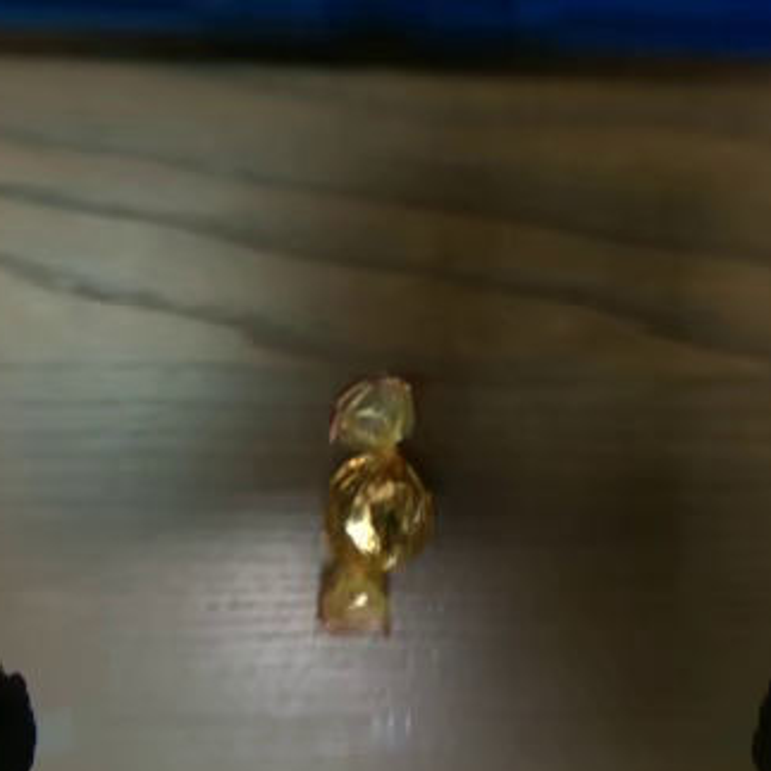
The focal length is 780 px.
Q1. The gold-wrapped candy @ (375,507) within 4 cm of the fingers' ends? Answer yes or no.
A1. no

